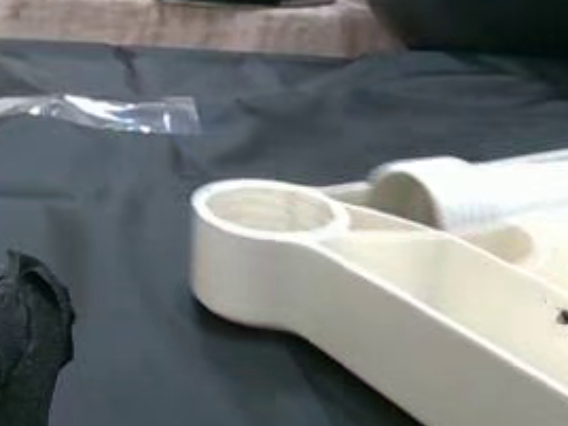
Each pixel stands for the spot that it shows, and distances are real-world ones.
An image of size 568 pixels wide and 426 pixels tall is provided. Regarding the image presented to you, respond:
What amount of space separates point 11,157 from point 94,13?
601mm

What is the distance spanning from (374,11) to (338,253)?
2.189 ft

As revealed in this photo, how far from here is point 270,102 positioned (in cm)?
56.8

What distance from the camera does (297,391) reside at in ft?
0.889

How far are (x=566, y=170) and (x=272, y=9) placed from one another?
0.772 meters

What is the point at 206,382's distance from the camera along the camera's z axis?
0.892 ft

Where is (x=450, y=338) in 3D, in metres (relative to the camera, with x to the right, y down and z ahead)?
(0.045, 0.034, 0.235)

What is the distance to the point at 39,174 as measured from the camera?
1.347ft

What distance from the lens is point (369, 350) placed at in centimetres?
26.4

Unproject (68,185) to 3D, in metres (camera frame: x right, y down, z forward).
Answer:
(-0.101, -0.013, 0.405)

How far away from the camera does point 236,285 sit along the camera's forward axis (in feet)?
0.972

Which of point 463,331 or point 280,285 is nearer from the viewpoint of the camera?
point 463,331

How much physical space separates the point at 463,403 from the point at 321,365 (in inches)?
2.42

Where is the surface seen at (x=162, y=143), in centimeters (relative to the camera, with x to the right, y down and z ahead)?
(-6.6, -3.8, 46.8)

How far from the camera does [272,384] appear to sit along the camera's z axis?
0.894 ft

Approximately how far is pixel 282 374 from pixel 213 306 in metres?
0.040

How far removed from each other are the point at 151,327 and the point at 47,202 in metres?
0.112

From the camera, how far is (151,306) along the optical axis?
313 millimetres

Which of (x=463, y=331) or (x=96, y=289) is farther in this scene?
(x=96, y=289)

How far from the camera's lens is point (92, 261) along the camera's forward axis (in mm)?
339
